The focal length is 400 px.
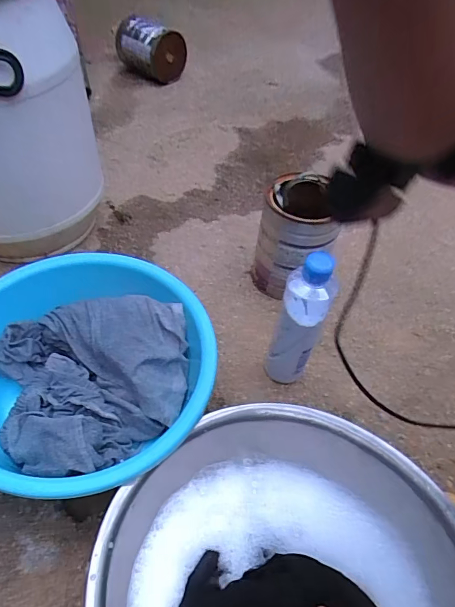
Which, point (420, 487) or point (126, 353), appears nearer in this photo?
point (420, 487)

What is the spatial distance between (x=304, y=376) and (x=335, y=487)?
18.4 centimetres

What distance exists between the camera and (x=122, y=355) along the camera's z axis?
509 millimetres

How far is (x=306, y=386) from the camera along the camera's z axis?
0.620 m

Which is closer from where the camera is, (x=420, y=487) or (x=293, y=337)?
(x=420, y=487)

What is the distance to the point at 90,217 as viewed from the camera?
2.503 ft

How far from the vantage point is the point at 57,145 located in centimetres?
64.7

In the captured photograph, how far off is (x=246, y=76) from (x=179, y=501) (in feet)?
4.117

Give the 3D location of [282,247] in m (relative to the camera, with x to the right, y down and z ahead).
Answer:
(0.080, -0.078, 0.663)

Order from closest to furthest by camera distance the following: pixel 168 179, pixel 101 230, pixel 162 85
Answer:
pixel 101 230
pixel 168 179
pixel 162 85

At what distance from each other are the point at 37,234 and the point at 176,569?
57.2cm

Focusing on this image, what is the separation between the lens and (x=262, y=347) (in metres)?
0.662

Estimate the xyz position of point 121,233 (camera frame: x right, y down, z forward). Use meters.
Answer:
(-0.219, -0.132, 0.824)

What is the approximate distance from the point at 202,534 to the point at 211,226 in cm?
60.2

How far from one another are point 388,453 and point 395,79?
0.368m

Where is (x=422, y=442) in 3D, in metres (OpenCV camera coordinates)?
(0.270, 0.201, 0.574)

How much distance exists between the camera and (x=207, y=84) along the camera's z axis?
1327 mm

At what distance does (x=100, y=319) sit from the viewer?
0.540 m

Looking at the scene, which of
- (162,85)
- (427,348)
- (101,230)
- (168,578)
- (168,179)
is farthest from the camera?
(162,85)

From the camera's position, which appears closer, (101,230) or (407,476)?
(407,476)

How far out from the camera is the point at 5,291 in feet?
1.801

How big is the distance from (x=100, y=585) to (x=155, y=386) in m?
0.240

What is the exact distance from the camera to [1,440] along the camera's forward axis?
1.606 ft
